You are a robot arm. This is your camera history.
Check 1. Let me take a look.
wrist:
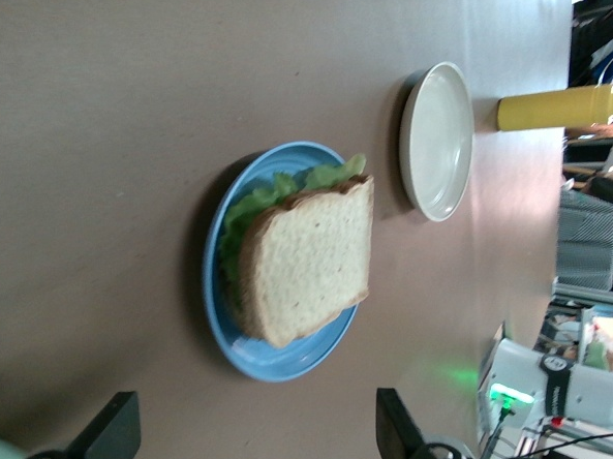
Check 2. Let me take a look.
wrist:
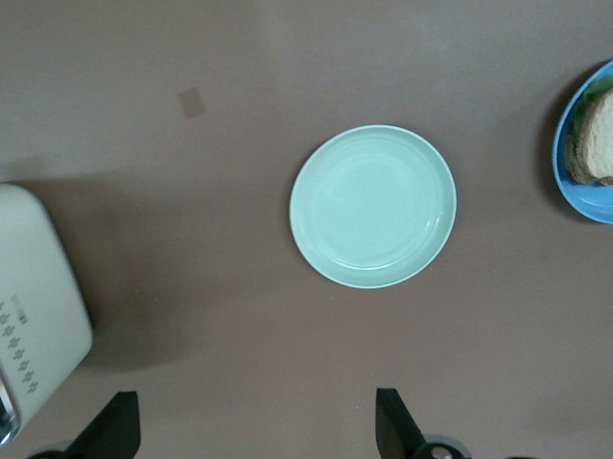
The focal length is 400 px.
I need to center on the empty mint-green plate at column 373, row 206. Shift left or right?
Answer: right
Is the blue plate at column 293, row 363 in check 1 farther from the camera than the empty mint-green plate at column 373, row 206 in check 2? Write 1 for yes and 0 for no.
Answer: 0
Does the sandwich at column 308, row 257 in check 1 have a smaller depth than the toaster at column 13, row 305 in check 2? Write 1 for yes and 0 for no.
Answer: 1
